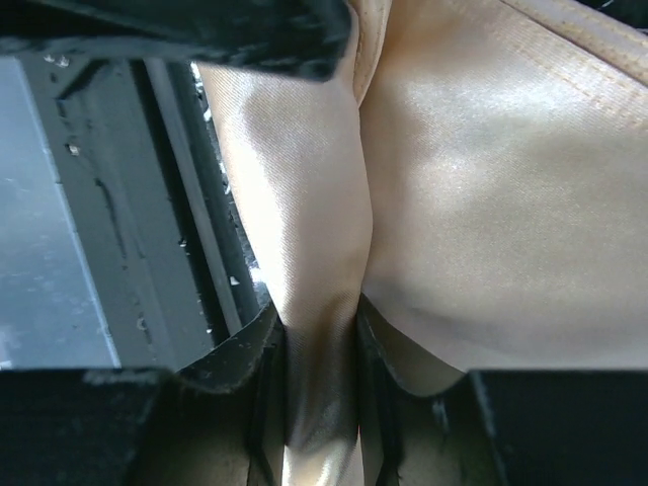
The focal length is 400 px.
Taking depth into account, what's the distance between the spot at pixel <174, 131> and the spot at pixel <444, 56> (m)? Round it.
Approximately 0.14 m

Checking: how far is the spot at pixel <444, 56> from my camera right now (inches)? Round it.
Approximately 5 in

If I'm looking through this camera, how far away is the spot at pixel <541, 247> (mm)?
Approximately 111 mm

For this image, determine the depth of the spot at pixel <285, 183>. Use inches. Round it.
Approximately 4 in

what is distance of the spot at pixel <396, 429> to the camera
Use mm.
Approximately 61 mm

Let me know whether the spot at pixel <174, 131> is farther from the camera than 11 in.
No

